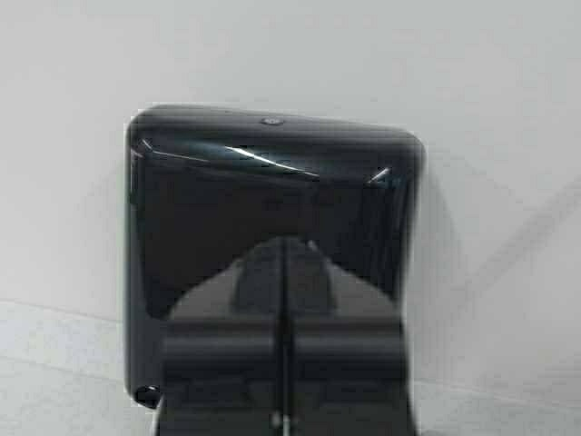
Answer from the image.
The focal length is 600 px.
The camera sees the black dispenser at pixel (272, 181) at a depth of 580 millimetres.
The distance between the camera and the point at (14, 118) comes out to 789 millimetres.
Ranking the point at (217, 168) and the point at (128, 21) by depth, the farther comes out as the point at (128, 21).
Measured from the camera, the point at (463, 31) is 645 millimetres away.
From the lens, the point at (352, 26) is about 664 millimetres away.
